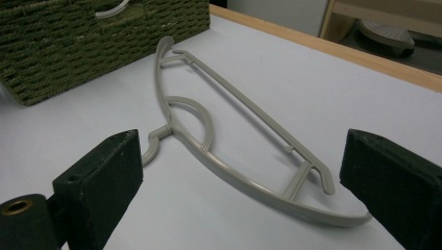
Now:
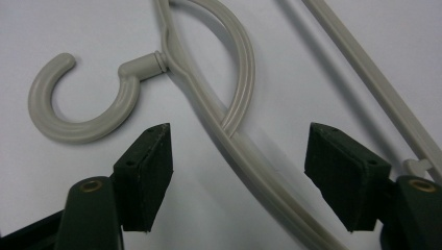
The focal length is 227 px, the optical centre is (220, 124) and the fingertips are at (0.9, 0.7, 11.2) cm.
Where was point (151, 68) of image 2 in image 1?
[164, 132]
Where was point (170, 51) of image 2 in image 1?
[172, 123]
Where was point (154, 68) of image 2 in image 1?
[166, 132]
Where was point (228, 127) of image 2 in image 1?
[204, 150]
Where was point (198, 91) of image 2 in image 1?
[188, 138]
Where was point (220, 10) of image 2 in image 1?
[194, 103]
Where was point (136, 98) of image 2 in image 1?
[157, 148]
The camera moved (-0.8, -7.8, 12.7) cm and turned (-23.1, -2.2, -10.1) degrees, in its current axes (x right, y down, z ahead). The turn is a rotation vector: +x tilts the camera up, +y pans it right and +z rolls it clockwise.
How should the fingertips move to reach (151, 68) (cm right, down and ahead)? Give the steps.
Same point in image 1: (164, 132)
Lens distortion: small
With the camera's turn undone = (164, 132) rotated by (23.1, 2.2, 10.1) degrees = (177, 27)
Parallax in y = 27 - 68 = -41 px
Pixels from centre = 27 - 124 = -97 px
Depth = (focal length * move down - pixels from centre * move ahead) / parallax = (227 * (-7.8) - (-97) * 12.7) / (-41) = (-1770.6 - (-1231.9)) / (-41) = -538.7 / (-41) = 13.1 cm
Right of the camera = (x - centre x) * depth / focal length = (151 - 220) * 13.1 / 227 = -4.0 cm
Down from the camera = (y - centre y) * depth / focal length = (68 - 124) * 13.1 / 227 = -3.2 cm
From the fingertips = (right, down, depth) - fingertips = (-4.0, -3.2, 13.1) - (0.9, 0.7, 11.2) = (-4.9, -3.9, 1.9) cm
If I closed now, would that point be between the fingertips? no
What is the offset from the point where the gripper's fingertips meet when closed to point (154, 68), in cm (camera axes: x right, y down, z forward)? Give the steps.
Same point in image 1: (166, 132)
Lens distortion: small
With the camera's turn undone = (166, 132) rotated by (23.1, 2.2, 10.1) degrees = (179, 27)
Parallax in y = 27 - 68 = -41 px
Pixels from centre = 27 - 124 = -97 px
Depth = (focal length * move down - pixels from centre * move ahead) / parallax = (227 * (-7.8) - (-97) * 12.7) / (-41) = (-1770.6 - (-1231.9)) / (-41) = -538.7 / (-41) = 13.1 cm
Right of the camera = (x - centre x) * depth / focal length = (154 - 220) * 13.1 / 227 = -3.8 cm
Down from the camera = (y - centre y) * depth / focal length = (68 - 124) * 13.1 / 227 = -3.2 cm
From the fingertips = (right, down, depth) - fingertips = (-3.8, -3.2, 13.1) - (0.9, 0.7, 11.2) = (-4.7, -3.9, 1.9) cm
If I closed now, would that point be between the fingertips? no
